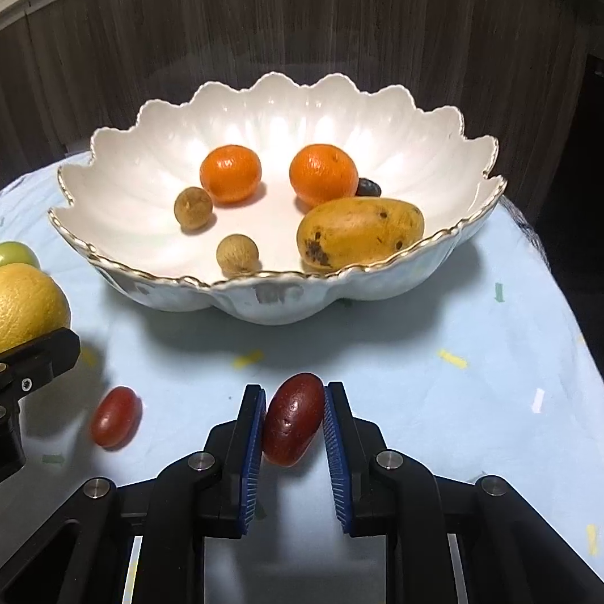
**Seen from the camera, which is farther off, the light blue cloth or the red oblong fruit at (x=295, y=414)? Answer in a sentence.**
It's the light blue cloth.

**To grasp the red oblong fruit at (x=295, y=414), what opening width is needed? Tell me briefly.**
Close to 18 mm.

**How big is the red oblong fruit at (x=295, y=414) along its longest side? Tell me briefly.**
Around 33 mm long.

